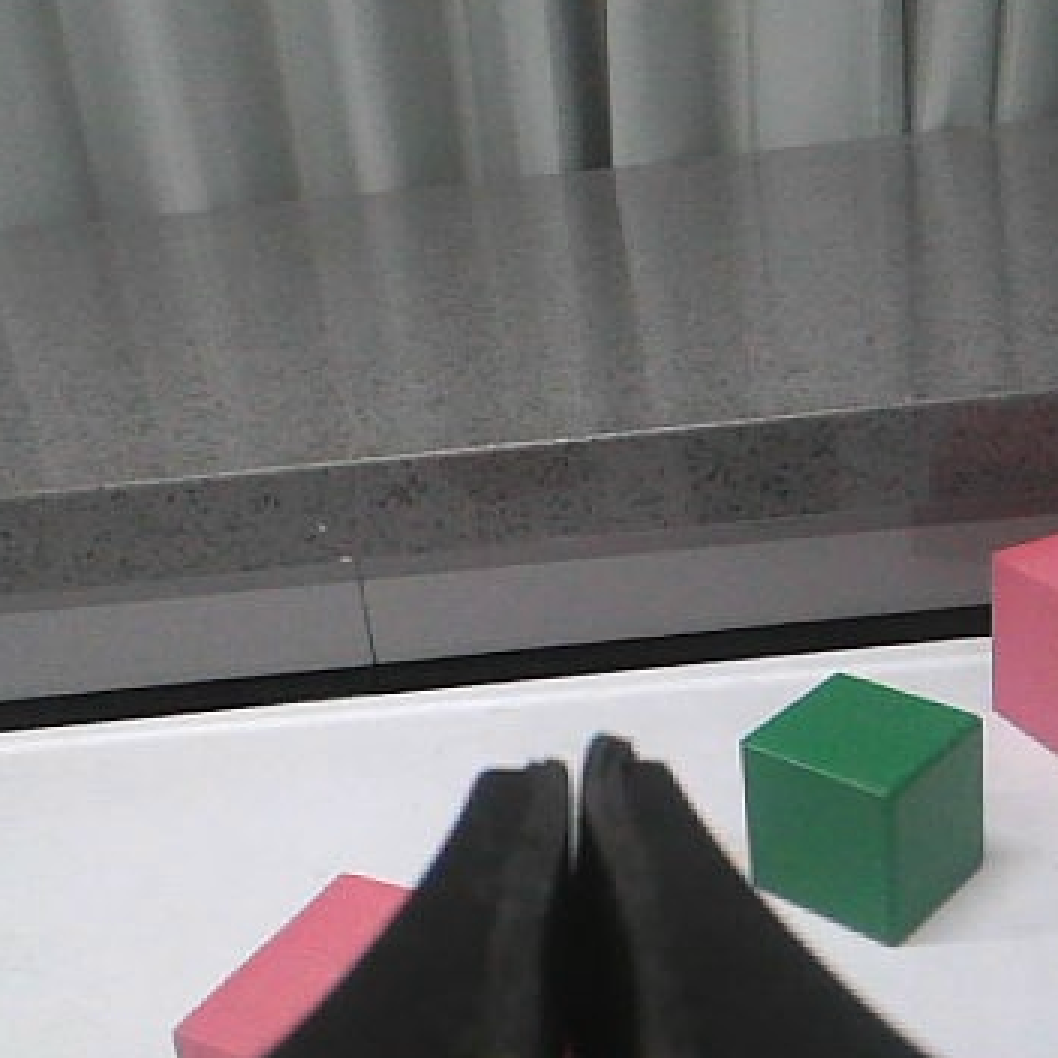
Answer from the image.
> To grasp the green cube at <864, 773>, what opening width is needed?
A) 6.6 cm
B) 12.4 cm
A) 6.6 cm
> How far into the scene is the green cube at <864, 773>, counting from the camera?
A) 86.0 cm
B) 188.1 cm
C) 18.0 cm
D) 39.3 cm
D) 39.3 cm
